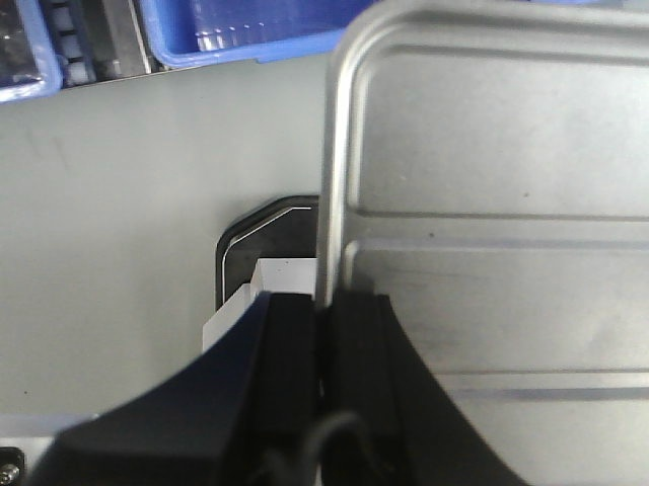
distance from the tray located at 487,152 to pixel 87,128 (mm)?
1005 mm.
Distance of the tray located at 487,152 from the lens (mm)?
116 mm.
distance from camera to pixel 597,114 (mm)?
116 mm.
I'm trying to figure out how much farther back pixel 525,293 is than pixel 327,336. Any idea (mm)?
22 mm.
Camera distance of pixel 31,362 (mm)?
1066 mm.
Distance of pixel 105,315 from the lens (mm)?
964 mm.
